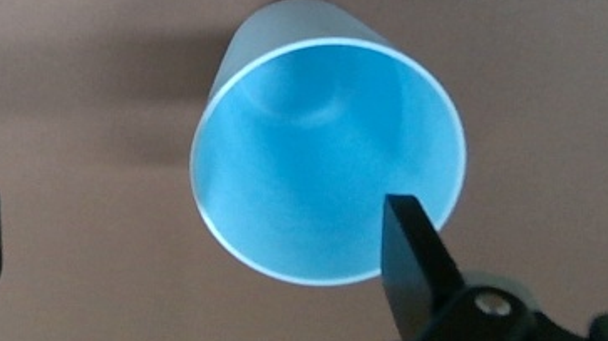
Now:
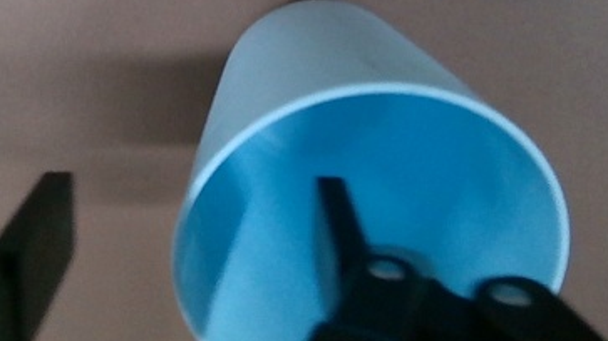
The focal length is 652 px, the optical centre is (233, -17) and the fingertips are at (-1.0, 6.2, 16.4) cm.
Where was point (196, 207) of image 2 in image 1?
[208, 126]
